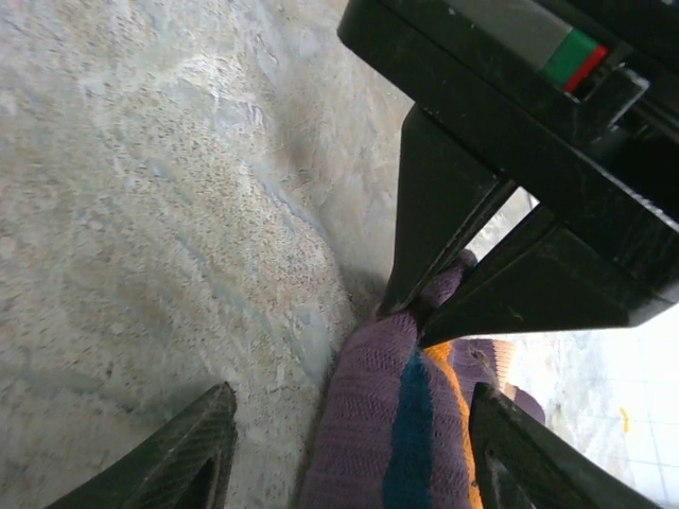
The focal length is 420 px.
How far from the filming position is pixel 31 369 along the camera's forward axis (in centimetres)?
7.2

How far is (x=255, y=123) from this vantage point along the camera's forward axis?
0.392 ft

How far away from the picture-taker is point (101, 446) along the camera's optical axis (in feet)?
0.26

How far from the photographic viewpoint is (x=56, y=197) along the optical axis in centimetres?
7.8

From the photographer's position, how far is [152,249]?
0.299 ft

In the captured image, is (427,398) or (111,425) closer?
(111,425)

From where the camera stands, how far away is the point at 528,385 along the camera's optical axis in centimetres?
28.6

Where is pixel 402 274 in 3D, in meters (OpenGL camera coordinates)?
(0.015, -0.005, -0.105)

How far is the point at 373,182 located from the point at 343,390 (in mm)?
83

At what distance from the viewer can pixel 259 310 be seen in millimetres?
112

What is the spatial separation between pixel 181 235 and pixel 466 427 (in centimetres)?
8.7

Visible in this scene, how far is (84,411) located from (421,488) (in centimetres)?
7.4

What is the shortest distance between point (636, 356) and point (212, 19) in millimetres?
741

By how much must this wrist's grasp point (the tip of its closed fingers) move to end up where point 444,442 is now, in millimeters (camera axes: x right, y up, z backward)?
(23, -12, -7)

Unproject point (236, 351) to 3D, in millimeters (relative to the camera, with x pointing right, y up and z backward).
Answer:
(-27, -24, -105)

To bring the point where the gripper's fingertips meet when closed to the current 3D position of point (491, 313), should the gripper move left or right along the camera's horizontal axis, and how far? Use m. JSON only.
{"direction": "right", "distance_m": 0.030}

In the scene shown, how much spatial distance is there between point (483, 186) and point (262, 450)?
85mm

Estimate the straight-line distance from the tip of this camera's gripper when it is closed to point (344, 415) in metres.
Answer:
0.02

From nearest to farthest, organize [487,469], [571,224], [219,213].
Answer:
[571,224] → [487,469] → [219,213]

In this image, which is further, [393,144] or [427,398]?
[393,144]

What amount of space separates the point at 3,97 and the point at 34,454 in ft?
0.21

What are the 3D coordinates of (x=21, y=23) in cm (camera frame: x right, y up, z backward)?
(-6.0, 4.3, -7.7)

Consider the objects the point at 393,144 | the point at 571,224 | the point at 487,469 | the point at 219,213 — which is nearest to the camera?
the point at 571,224

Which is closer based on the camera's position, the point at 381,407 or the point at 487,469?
the point at 487,469

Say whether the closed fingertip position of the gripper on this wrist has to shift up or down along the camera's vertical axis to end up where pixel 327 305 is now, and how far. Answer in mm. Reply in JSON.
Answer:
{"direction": "up", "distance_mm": 18}

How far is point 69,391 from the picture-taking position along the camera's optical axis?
2.98 inches

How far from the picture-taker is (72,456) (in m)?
0.07
